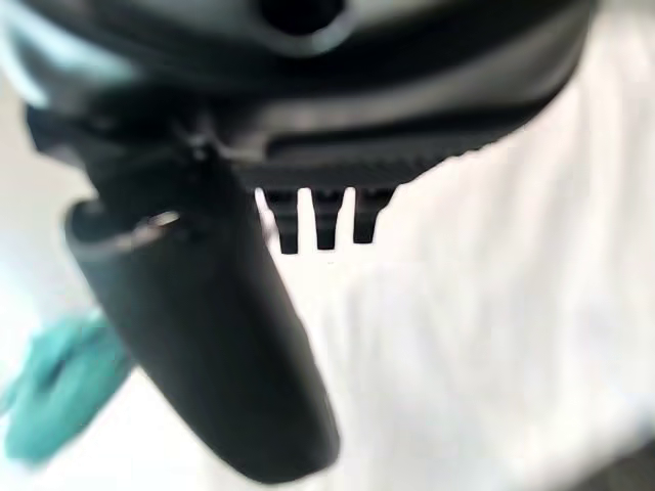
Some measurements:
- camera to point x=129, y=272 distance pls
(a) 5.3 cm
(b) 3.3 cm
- a
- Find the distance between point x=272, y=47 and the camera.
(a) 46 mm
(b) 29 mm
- a
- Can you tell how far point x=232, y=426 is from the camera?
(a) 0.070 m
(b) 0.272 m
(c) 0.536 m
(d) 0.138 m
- a
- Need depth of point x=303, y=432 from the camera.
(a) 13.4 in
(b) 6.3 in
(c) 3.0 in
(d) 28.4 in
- c
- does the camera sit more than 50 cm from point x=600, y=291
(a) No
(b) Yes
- a
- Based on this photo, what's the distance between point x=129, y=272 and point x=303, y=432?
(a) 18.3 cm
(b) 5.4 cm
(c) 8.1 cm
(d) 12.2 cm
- b
